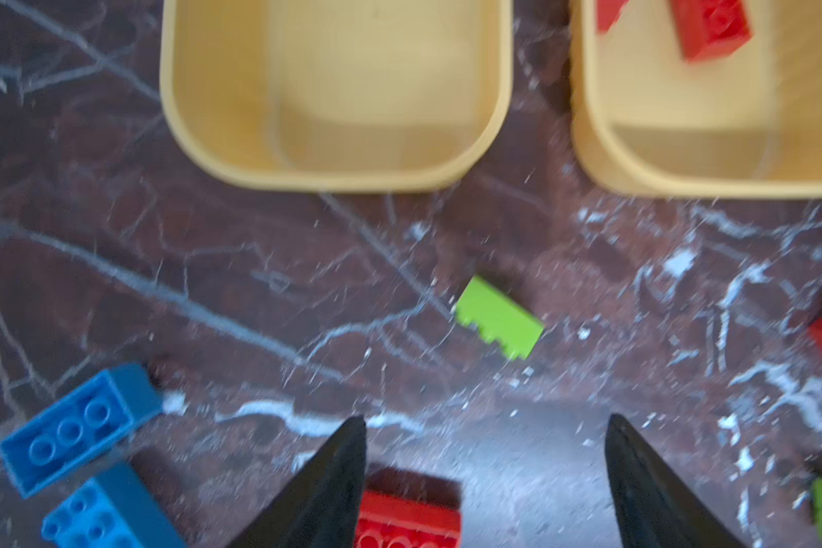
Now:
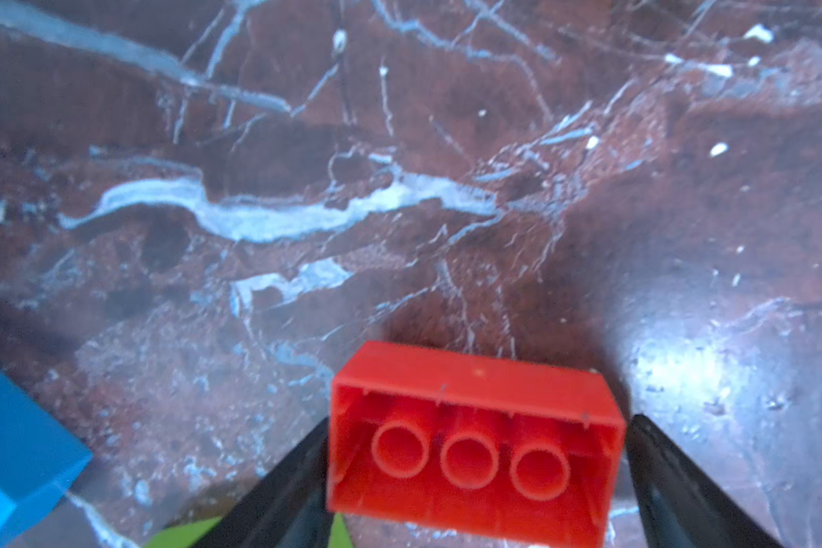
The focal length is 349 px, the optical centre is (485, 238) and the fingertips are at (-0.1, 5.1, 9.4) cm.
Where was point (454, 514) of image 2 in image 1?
out of view
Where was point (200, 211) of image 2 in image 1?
[288, 419]
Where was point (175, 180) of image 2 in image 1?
[279, 403]
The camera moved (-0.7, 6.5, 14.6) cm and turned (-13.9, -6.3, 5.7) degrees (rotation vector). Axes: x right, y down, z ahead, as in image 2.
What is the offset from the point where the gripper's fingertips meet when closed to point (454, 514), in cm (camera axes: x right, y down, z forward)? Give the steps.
In image 1: out of view, so can't triangulate
Estimated depth ≈ 8.0 cm
Right of the camera ≈ -0.7 cm
Down from the camera ≈ 5.9 cm
From the fingertips = (right, down, depth) - fingertips = (-0.7, 5.9, 8.0) - (-0.1, 5.1, 9.4) = (-0.6, 0.8, -1.4) cm
If I closed now, would that point be between the fingertips? yes
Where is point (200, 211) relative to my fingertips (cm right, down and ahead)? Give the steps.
In image 1: (288, 419)
Lens distortion: small
With the camera's turn undone = (288, 419) rotated by (13.9, 6.3, -5.7) degrees = (363, 330)
Disparity in x = 363 - 200 = 163 px
Pixels from centre = 363 - 485 = -122 px
Depth = (focal length × move right - pixels from centre × move ahead) / disparity = (349 × (-0.7) - (-122) × 14.6) / 163 = (-244.3 - (-1781.2)) / 163 = 1536.9 / 163 = 9.4 cm
Right of the camera = (x - centre x) × depth / focal length = (200 - 485) × 9.4 / 349 = -7.7 cm
Down from the camera = (y - centre y) × depth / focal length = (211 - 238) × 9.4 / 349 = -0.7 cm
From the fingertips = (right, down, depth) - fingertips = (-7.7, -0.7, 9.4) - (-0.1, 5.1, 9.4) = (-7.6, -5.8, 0.0) cm
If I closed now, would that point be between the fingertips? no
